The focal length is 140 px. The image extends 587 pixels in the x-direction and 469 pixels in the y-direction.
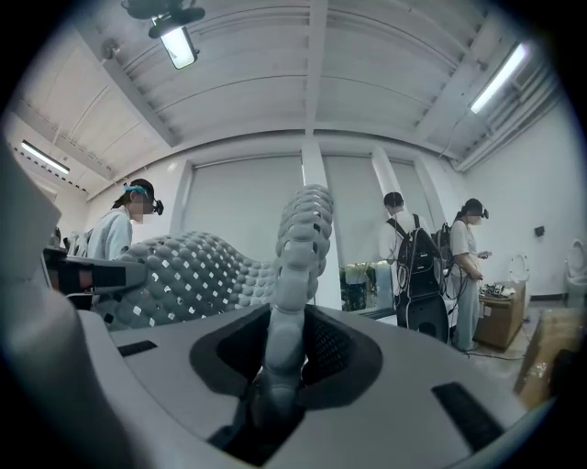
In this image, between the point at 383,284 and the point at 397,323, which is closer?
the point at 397,323

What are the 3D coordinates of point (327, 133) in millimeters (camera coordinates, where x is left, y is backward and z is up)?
(-466, -1512, 1312)

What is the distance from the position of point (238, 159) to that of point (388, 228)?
6.104ft

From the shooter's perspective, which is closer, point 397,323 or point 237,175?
point 397,323

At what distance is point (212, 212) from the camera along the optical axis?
1465 mm

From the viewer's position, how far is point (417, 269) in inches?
27.91

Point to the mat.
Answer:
(298, 239)

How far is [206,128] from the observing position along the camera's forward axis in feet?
4.393

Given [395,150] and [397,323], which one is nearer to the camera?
[397,323]

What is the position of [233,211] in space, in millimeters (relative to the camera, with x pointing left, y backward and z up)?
(653, -1469, 268)

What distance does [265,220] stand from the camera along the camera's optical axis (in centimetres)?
144.7

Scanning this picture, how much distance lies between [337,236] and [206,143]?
81.73 inches

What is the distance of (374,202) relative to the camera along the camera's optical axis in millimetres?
1517

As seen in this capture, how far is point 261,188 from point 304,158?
606mm

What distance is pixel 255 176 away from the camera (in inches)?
61.87

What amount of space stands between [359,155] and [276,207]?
4.578 ft

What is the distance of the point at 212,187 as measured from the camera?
1542 mm

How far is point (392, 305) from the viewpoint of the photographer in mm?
1366
